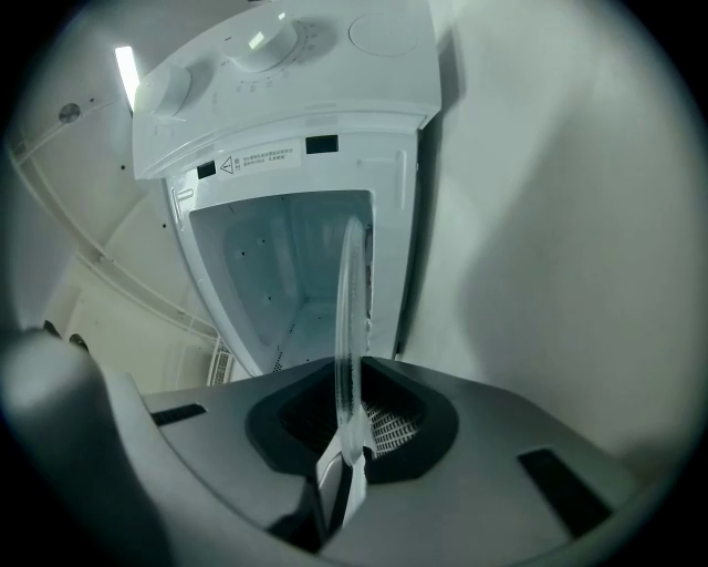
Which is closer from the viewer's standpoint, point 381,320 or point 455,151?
point 455,151

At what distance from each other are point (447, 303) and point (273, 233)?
13.03 inches

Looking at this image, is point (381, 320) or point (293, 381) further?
point (381, 320)

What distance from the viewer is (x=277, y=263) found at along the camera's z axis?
0.338 meters

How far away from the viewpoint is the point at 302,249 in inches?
15.38

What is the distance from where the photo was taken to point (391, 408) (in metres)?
0.076

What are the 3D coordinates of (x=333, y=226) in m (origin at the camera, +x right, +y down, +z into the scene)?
(-0.050, -0.118, 0.363)

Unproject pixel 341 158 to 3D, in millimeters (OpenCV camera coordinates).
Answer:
(-10, -80, 96)

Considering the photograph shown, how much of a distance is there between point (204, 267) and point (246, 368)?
0.181m

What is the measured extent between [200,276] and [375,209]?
0.190 metres

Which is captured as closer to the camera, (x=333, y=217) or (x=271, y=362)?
(x=271, y=362)

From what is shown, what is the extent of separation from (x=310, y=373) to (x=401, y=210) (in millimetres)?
119

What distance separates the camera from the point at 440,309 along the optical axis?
11.2 cm

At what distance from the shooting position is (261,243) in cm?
28.1

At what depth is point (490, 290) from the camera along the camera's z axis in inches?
2.44

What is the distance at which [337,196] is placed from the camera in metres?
0.324

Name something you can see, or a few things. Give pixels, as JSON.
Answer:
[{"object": "glass plate", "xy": [351, 298]}]

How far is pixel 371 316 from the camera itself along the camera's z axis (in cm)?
16.2
